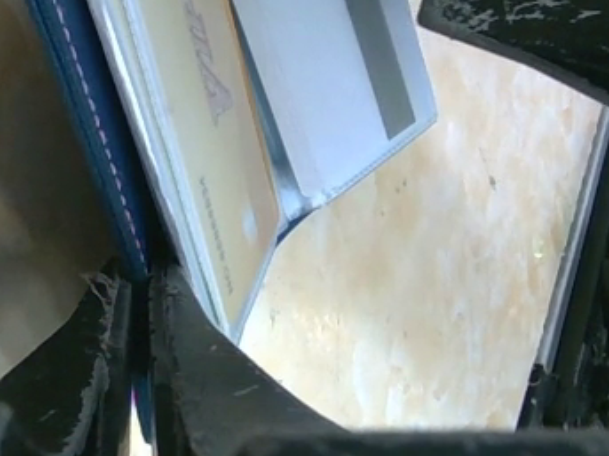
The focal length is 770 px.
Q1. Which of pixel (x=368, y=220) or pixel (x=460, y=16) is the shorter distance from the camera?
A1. For pixel (x=368, y=220) versus pixel (x=460, y=16), closer to the camera is pixel (x=460, y=16).

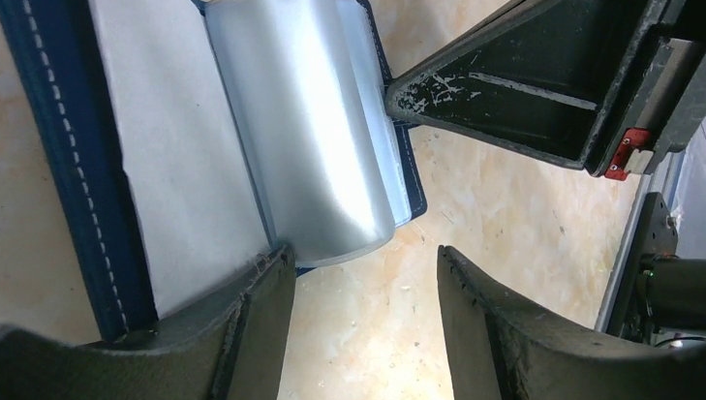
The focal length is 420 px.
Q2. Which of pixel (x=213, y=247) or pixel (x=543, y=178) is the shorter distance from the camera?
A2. For pixel (x=213, y=247) versus pixel (x=543, y=178), closer to the camera is pixel (x=213, y=247).

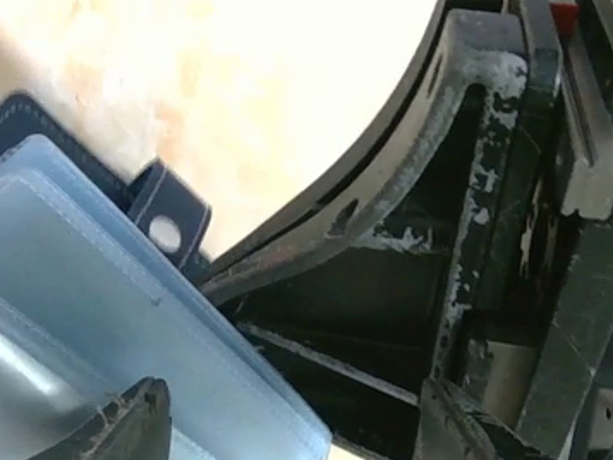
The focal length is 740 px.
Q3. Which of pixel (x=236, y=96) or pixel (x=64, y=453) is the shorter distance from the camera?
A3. For pixel (x=236, y=96) versus pixel (x=64, y=453), closer to the camera is pixel (x=64, y=453).

